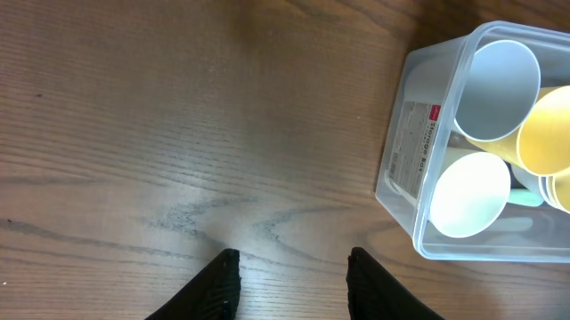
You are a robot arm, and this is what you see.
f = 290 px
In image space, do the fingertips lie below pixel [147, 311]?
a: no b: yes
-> a
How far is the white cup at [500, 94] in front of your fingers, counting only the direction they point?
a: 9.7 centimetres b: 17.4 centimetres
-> b
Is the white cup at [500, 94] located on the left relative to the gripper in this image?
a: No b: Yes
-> a
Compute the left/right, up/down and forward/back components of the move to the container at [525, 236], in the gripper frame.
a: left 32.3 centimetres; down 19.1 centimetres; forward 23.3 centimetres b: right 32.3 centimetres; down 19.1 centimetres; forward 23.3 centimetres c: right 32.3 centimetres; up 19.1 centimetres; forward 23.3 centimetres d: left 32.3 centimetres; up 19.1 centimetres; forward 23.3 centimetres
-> b
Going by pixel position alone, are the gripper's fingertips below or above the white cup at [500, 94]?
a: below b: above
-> a
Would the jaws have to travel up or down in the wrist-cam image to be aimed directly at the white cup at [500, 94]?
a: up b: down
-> a
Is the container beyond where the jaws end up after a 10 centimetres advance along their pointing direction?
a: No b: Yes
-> b
